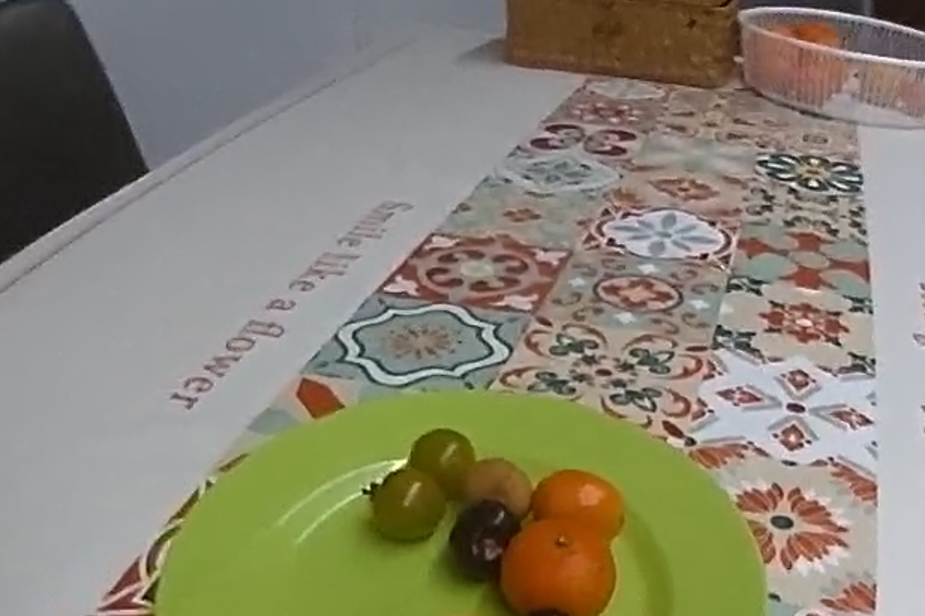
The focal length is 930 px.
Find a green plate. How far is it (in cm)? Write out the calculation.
Pixel: (276, 594)
Edge pixels: (156, 613), (765, 613)
Apparent size = 765 - 156 = 609 px
Physical size: about 21.3 cm
Distance from the camera = focal length * physical size / apparent size = 930 * 21.3 / 609 = 32.5 cm
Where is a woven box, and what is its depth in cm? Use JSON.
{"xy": [609, 26], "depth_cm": 92.9}
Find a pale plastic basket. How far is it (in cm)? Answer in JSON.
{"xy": [885, 74], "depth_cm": 80.9}
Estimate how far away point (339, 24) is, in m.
1.864
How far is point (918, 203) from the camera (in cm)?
67.0
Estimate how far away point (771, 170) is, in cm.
71.7
